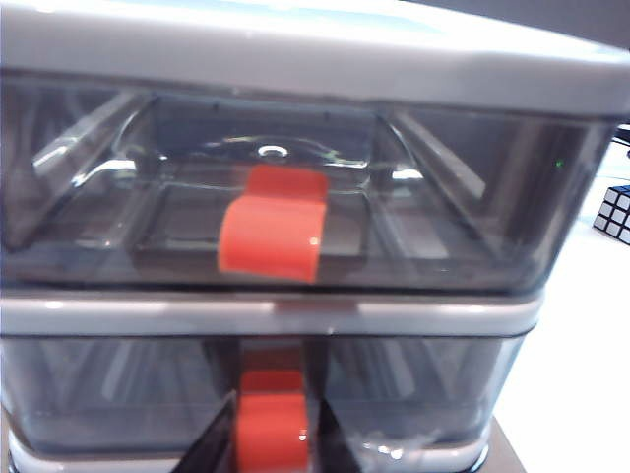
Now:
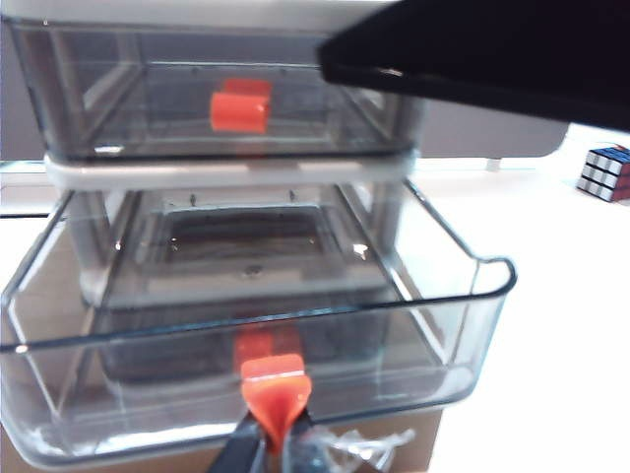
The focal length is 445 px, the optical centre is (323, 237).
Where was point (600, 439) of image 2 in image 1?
out of view
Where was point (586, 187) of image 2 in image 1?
[604, 227]
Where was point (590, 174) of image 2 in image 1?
[609, 214]
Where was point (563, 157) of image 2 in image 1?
hidden
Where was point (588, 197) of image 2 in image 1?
[605, 238]
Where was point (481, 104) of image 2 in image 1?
moved
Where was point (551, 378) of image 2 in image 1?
out of view
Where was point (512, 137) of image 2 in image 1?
hidden
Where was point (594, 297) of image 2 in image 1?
out of view
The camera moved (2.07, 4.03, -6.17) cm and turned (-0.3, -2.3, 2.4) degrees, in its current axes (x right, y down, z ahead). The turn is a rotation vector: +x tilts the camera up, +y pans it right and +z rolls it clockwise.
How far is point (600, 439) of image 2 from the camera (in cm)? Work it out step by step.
Match in image 1: out of view, so can't triangulate
Estimated depth ≈ 29.7 cm
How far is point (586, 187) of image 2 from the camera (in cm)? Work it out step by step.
Match in image 1: (604, 227)
Lens distortion: small
Corrected for the turn = (604, 227) rotated by (0.3, 2.3, -2.4) degrees = (629, 212)
Shift in x = 629 − 586 = 43 px
Pixels from centre = 629 − 323 = 306 px
Depth = (focal length × move right − pixels from centre × move ahead) ÷ shift = (445 × 2.07 − 306 × (-6.17)) ÷ 43 = (921.15 − (-1888.02)) ÷ 43 = 2809.17 ÷ 43 = 65.3 cm
